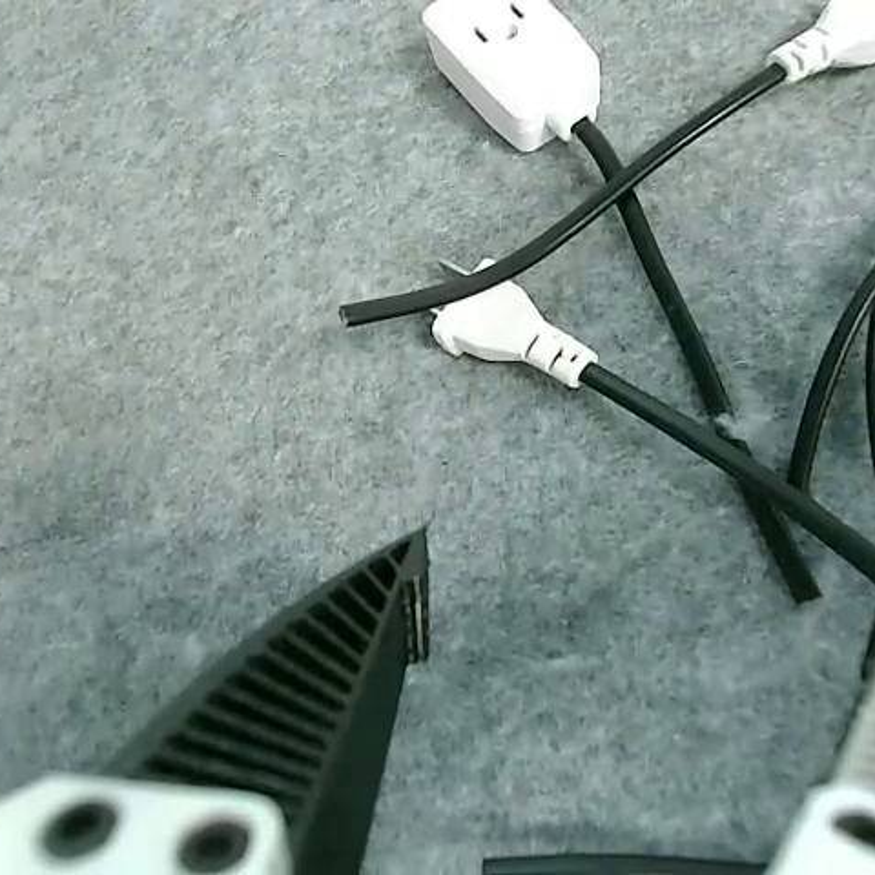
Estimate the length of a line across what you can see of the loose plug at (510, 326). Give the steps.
Actual size ≈ 3.7 cm
Edge pixels: (443, 308), (587, 347)
Size in the image = √((587 - 443)² + (347 - 308)²) = 149 px
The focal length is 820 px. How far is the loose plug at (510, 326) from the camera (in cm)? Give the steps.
Distance = focal length × actual size / size in the image = 820 × 3.7 / 149 = 20.4 cm
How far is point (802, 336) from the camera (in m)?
0.19
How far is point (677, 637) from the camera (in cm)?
17.0
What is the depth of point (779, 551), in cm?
16.9
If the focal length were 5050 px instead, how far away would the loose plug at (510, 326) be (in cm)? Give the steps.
Distance = focal length × actual size / size in the image = 5050 × 3.7 / 149 = 125.4 cm
